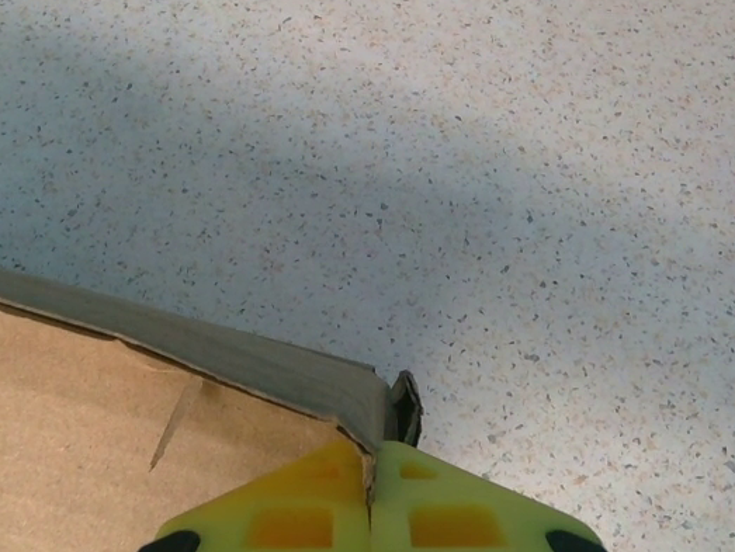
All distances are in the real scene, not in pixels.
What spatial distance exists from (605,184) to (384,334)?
147mm

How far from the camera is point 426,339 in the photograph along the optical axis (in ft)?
0.904

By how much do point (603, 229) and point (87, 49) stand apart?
0.320m

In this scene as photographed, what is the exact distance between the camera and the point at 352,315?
280 mm

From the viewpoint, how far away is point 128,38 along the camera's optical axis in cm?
33.3

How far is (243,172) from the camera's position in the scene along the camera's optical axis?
305 mm

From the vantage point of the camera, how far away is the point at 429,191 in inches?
11.78

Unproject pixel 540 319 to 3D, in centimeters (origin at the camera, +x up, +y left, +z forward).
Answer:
(-2.2, -8.7, 27.8)

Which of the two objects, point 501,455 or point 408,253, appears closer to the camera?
point 501,455

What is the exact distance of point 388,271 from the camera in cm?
28.6

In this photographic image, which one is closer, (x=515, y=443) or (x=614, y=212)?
(x=515, y=443)

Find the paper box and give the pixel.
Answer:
[66, 433]

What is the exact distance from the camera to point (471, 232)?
0.959ft

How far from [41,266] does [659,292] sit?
0.324 m

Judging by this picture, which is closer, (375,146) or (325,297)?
(325,297)

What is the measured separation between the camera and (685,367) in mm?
270

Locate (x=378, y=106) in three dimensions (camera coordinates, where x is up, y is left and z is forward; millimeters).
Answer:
(98, -6, 316)

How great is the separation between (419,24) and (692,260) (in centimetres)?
20.5
